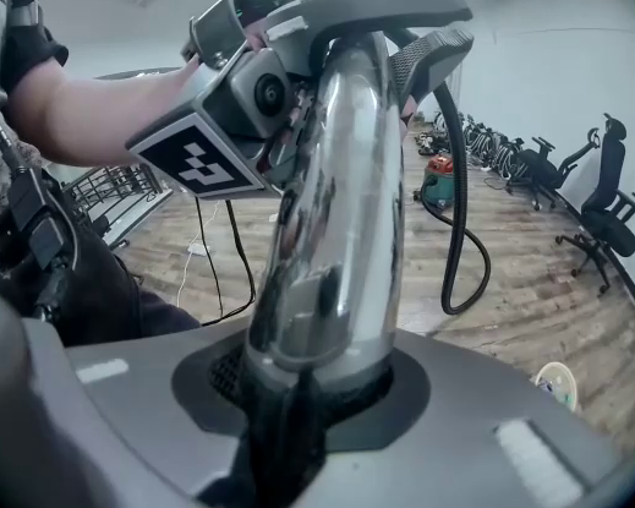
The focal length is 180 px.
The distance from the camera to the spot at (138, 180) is 242 cm.
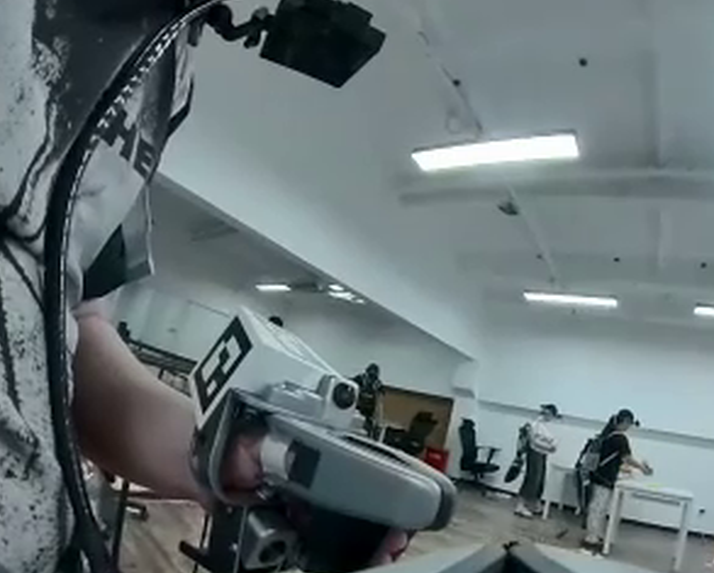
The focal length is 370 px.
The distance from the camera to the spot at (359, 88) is 313 cm.
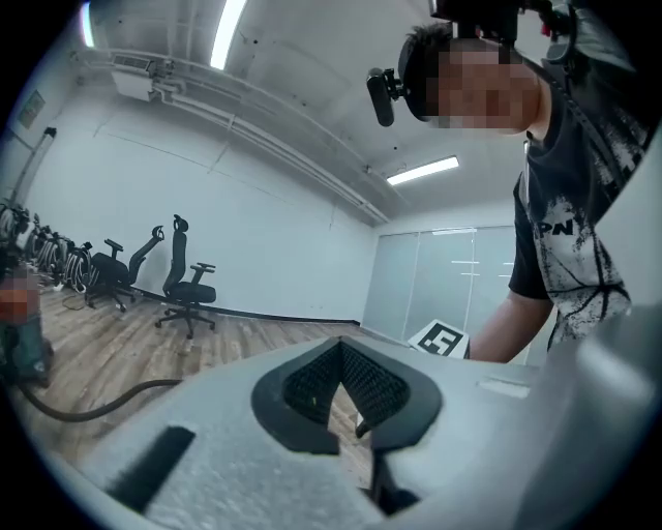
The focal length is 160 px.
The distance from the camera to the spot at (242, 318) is 220 cm.
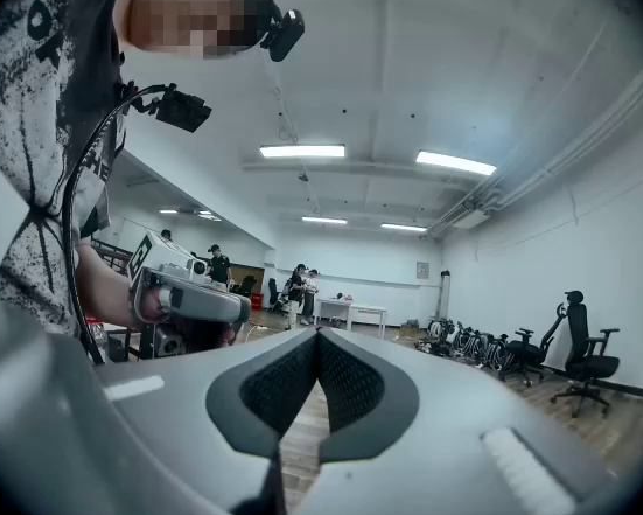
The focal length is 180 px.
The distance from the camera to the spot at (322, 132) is 264 cm.
